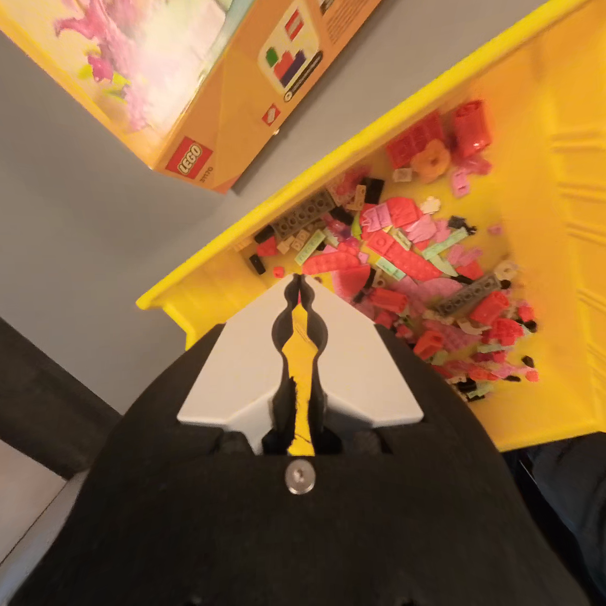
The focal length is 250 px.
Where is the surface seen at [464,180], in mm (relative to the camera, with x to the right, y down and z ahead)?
(106, -80, 166)

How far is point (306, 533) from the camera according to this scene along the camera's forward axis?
43mm

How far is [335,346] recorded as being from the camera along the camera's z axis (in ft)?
0.284

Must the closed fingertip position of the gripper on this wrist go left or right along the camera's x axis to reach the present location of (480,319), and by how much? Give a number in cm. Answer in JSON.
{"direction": "right", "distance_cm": 14.6}

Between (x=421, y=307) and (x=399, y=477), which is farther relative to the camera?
(x=421, y=307)

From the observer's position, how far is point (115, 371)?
0.990ft

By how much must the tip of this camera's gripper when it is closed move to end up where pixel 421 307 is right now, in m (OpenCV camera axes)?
(0.101, 0.019, 0.064)

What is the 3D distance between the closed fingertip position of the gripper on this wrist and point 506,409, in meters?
0.248

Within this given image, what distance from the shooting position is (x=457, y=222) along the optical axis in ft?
0.597

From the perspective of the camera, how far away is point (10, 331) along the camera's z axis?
1.359m

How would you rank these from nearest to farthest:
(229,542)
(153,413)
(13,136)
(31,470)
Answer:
(229,542), (153,413), (13,136), (31,470)

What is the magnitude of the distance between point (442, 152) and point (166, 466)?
0.650 ft

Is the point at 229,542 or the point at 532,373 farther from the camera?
the point at 532,373

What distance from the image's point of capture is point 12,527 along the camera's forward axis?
61.67 inches

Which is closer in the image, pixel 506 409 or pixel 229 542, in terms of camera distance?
pixel 229 542

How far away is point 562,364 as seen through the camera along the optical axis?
21.6 centimetres

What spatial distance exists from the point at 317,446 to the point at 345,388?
5.72 inches

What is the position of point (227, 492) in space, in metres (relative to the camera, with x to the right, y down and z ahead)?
(-0.014, 0.036, 0.048)

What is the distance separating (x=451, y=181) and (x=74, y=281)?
0.335m

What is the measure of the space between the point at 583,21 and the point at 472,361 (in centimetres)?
23.2

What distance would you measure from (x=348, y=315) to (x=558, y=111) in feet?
0.422

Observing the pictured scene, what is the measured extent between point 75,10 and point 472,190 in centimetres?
22.4

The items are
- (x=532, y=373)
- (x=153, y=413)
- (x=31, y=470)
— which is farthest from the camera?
(x=31, y=470)

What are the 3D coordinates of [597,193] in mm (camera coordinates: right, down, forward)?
(131, -49, 113)

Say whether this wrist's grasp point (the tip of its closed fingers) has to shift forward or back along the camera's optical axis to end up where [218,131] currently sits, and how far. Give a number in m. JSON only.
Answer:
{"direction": "back", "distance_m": 0.018}

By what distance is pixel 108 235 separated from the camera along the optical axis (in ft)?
0.719

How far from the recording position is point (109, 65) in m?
0.109
